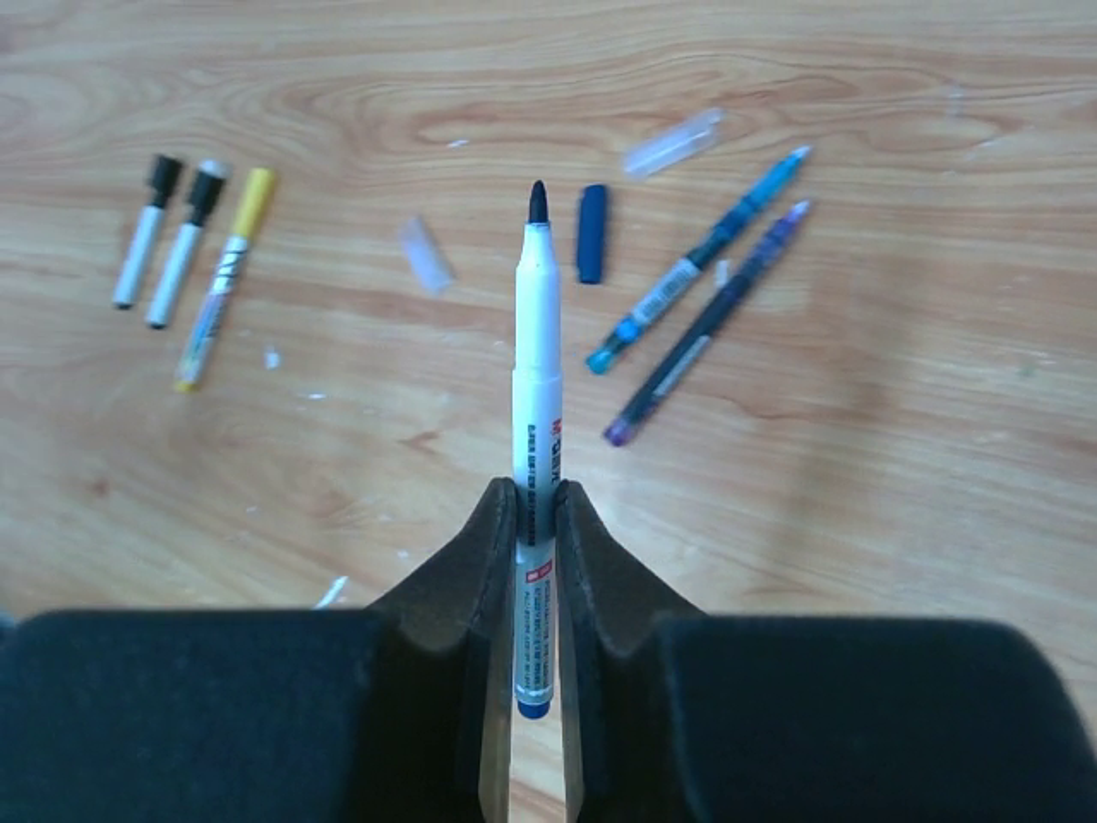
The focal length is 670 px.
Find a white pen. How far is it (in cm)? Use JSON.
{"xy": [539, 381], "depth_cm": 12.8}
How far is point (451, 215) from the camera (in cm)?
33.1
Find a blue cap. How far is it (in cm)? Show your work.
Position in the image: (595, 196)
Edge pixels: (586, 283), (596, 184)
Span in pixels = sqrt((596 - 586)**2 + (283 - 184)**2) = 100 px
Real span ~ 4.3 cm
Depth = focal length * real span / span in pixels = 670 * 4.3 / 100 = 28.8 cm
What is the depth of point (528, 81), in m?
0.316
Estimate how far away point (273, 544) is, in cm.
36.9
